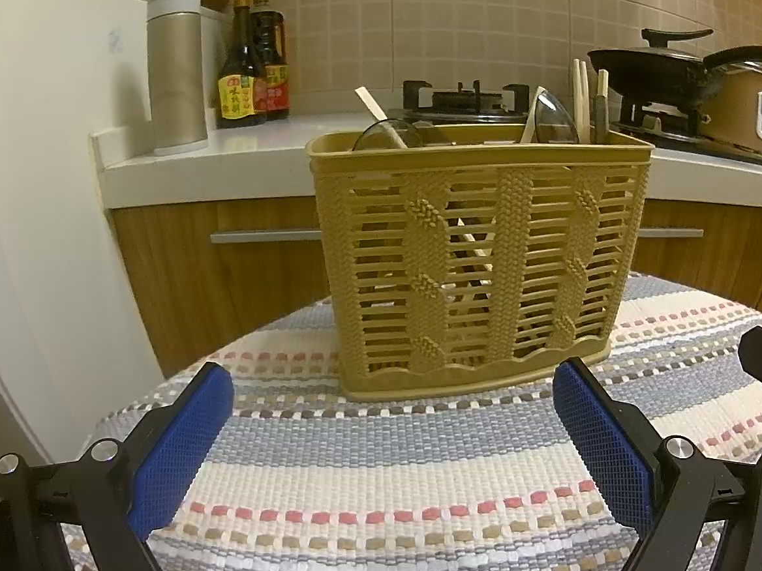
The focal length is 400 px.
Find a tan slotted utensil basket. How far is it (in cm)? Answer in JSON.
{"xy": [439, 311], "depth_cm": 20.3}
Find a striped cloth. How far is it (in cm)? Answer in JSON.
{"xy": [334, 532], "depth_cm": 14.7}
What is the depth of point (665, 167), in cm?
37.6
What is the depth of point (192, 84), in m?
0.40
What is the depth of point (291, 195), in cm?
39.4
